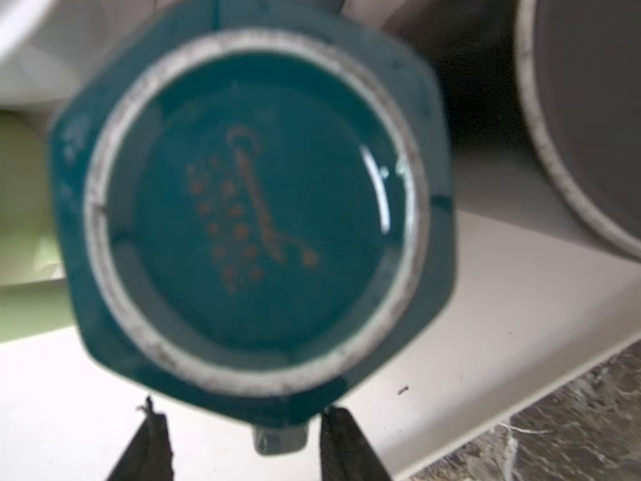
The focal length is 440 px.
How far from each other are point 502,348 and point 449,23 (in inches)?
5.51

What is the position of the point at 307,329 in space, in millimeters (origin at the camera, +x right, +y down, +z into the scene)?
(-2, 11, 65)

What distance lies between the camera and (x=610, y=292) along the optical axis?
0.672ft

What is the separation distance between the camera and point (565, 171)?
0.084 metres

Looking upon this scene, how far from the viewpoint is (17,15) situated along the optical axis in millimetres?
77

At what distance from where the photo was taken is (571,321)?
0.204 m

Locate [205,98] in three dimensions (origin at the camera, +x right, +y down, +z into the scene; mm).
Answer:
(-15, -18, 56)

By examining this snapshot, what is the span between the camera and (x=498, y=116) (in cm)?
8.7

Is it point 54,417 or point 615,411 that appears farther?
point 615,411

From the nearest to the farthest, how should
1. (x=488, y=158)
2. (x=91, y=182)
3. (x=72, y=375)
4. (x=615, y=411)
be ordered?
(x=91, y=182) → (x=488, y=158) → (x=72, y=375) → (x=615, y=411)

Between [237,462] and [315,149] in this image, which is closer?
[315,149]

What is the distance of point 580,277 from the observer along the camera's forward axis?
0.201 m

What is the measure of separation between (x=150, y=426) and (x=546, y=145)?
0.088 meters

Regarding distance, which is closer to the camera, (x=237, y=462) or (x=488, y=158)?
(x=488, y=158)

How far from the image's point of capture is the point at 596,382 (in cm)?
21.5

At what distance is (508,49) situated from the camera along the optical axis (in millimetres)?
80

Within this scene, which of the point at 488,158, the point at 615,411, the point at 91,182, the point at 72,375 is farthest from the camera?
the point at 615,411

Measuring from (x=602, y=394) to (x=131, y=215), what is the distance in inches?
8.75

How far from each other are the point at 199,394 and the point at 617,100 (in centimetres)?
8.4

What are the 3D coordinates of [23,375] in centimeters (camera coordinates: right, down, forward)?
(-11.9, 5.1, 16.7)

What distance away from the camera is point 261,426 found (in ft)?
0.225

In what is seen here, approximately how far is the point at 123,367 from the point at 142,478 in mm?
23
